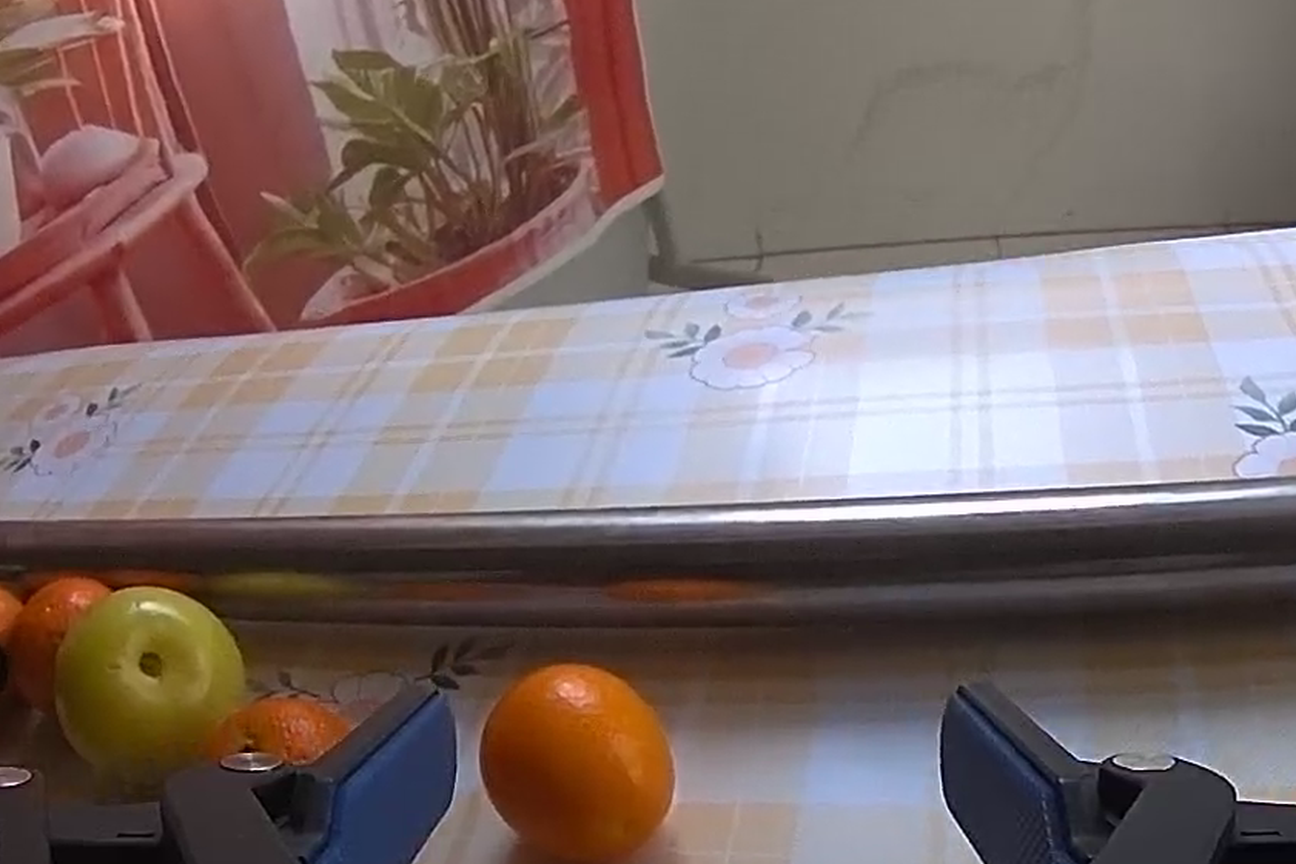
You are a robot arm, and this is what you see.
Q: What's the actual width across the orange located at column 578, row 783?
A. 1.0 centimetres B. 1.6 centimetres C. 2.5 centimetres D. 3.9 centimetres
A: D
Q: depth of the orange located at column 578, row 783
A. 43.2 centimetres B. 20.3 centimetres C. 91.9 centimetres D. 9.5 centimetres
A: B
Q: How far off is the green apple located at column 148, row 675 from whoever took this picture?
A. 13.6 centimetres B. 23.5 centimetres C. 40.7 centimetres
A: B
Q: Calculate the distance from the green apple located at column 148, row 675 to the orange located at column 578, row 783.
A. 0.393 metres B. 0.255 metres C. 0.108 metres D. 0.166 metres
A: C
